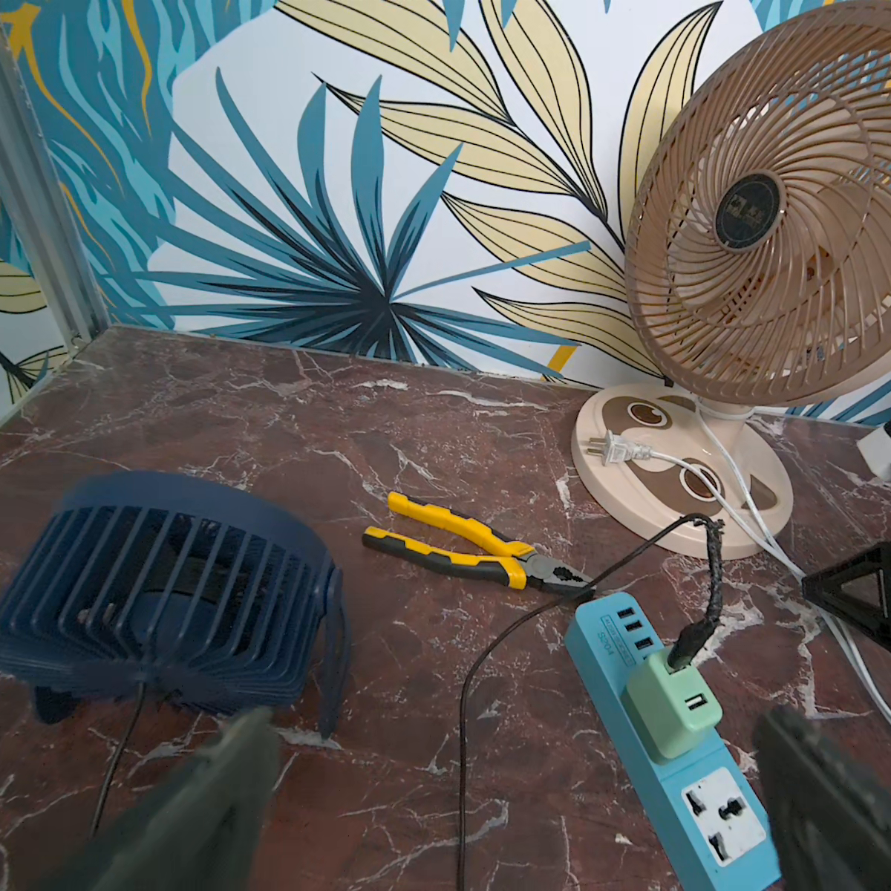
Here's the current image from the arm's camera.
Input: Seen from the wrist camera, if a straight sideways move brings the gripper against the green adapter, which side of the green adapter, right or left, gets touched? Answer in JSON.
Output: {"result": "left"}
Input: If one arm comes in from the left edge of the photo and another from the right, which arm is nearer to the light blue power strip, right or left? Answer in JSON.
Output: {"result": "right"}
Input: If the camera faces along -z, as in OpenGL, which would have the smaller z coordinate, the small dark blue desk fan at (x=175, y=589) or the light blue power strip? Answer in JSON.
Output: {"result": "the light blue power strip"}
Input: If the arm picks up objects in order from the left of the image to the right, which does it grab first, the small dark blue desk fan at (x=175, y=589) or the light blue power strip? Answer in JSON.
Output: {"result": "the small dark blue desk fan"}
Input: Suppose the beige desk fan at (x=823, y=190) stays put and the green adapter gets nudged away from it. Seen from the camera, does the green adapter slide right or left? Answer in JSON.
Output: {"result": "left"}
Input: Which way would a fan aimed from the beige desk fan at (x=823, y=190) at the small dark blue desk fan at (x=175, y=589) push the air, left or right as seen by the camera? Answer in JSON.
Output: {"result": "left"}
